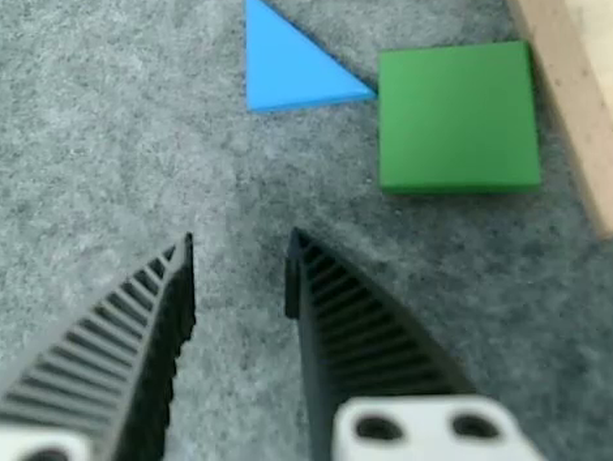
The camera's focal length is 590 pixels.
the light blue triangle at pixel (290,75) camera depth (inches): 6
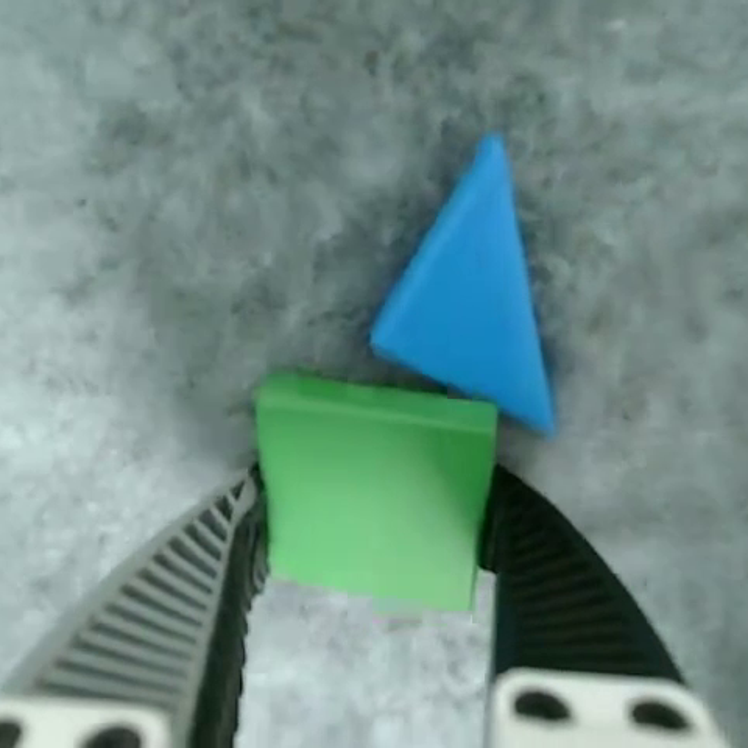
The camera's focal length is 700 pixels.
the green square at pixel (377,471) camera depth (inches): 4
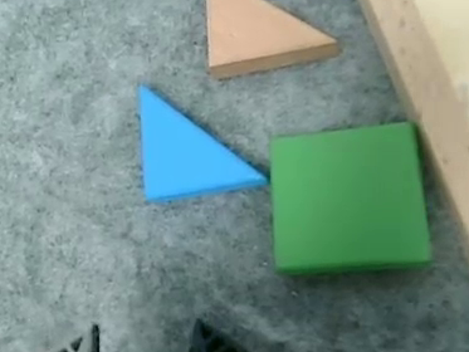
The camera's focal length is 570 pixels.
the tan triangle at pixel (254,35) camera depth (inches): 6
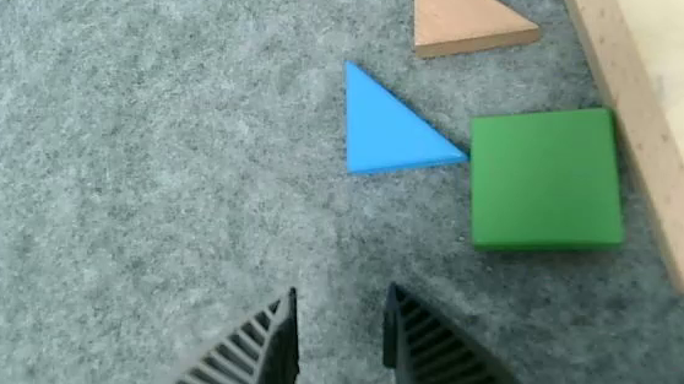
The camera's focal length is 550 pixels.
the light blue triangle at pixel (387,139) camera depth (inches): 6
